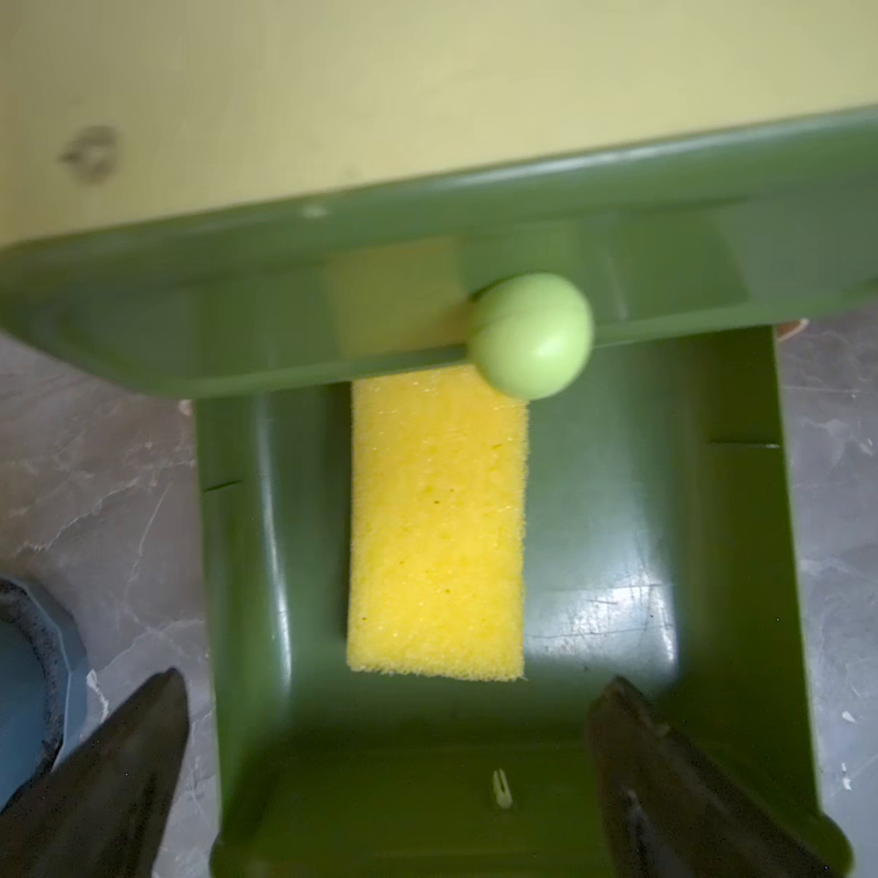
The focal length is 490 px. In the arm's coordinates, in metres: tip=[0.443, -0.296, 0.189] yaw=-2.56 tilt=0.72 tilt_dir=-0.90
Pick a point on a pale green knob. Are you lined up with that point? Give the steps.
Pale green knob: pixel (531, 335)
Where the gripper would land if it went straight down: (397, 633)
Gap right in the image ≈ 0.030 m
Gap up in the image ≈ 0.063 m
Image right, in the arm's axes = (cos(yaw), sin(yaw)) = (cos(-2.56), sin(-2.56)) = (-0.836, -0.549)
Image up, in the arm's axes = (-sin(yaw), cos(yaw)) = (0.549, -0.836)
Move = gap right × image right + gap up × image up = 0.030 × (-0.836, -0.549) + 0.063 × (0.549, -0.836) = (0.010, -0.069) m
New position = tip + move = (0.443, -0.296) + (0.010, -0.069) = (0.453, -0.365) m
Distance to move = √(0.010² + (-0.069)²) = 0.070 m
Lined up (within 0.02 m)? 0.070 ≥ 0.02, so no
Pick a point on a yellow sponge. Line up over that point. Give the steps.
Yellow sponge: pixel (437, 524)
Where the gripper would land if it went straight down: (397, 633)
Gap right in the image ≈ 0.018 m
Gap up in the image ≈ 0.038 m
Image right, in the arm's axes = (cos(yaw), sin(yaw)) = (cos(-2.56), sin(-2.56)) = (-0.836, -0.549)
Image up, in the arm's axes = (-sin(yaw), cos(yaw)) = (0.549, -0.836)
Move = gap right × image right + gap up × image up = 0.018 × (-0.836, -0.549) + 0.038 × (0.549, -0.836) = (0.006, -0.042) m
New position = tip + move = (0.443, -0.296) + (0.006, -0.042) = (0.449, -0.338) m
Distance to move = √(0.006² + (-0.042)²) = 0.042 m
Lined up before the move (within 0.02 m)? 0.042 ≥ 0.02, so no
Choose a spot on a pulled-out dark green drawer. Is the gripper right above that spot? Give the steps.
Pulled-out dark green drawer: pixel (736, 533)
Where the gripper would land if it went straight down: (397, 633)
Gap right in the image ≈ 0.125 m
Gap up in the image ≈ 0.034 m
Image right, in the arm's axes = (cos(yaw), sin(yaw)) = (cos(-2.56), sin(-2.56)) = (-0.836, -0.549)
Image up, in the arm's axes = (-sin(yaw), cos(yaw)) = (0.549, -0.836)
Move = gap right × image right + gap up × image up = 0.125 × (-0.836, -0.549) + 0.034 × (0.549, -0.836) = (-0.086, -0.097) m
New position = tip + move = (0.443, -0.296) + (-0.086, -0.097) = (0.357, -0.393) m
Distance to move = √((-0.086)² + (-0.097)²) = 0.130 m
Lined up (within 0.02 m)? 0.130 ≥ 0.02, so no
